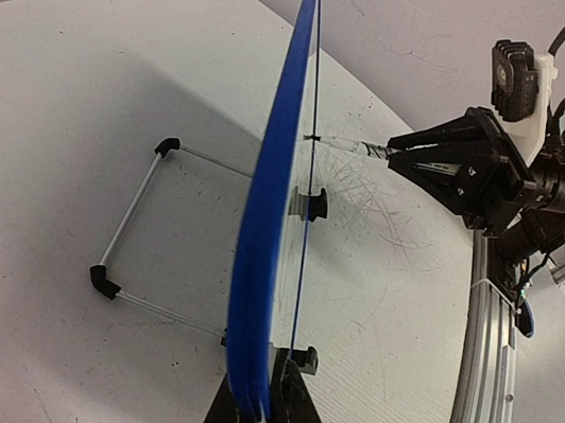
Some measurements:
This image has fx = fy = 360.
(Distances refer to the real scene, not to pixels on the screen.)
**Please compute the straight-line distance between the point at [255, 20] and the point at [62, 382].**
627 mm

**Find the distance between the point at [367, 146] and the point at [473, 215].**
102 mm

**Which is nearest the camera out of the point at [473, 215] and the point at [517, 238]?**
The point at [473, 215]

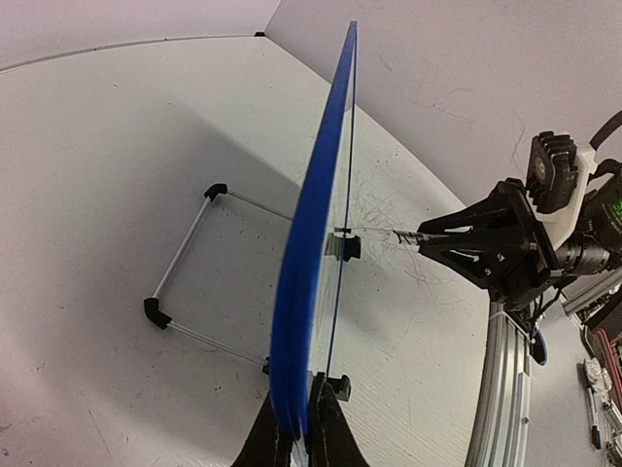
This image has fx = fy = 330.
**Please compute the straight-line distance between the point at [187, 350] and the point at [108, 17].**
482 mm

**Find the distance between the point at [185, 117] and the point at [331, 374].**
333 mm

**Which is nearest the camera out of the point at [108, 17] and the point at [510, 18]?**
The point at [108, 17]

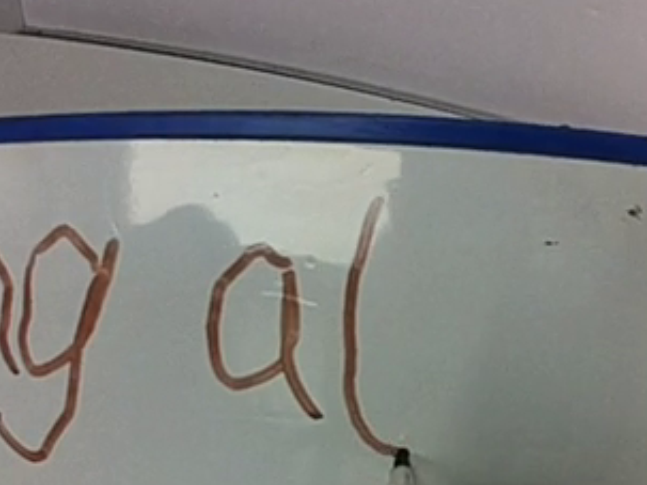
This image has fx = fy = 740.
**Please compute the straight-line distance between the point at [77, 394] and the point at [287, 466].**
48 mm

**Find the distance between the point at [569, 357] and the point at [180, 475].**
85 mm

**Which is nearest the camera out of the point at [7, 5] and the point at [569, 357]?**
The point at [569, 357]

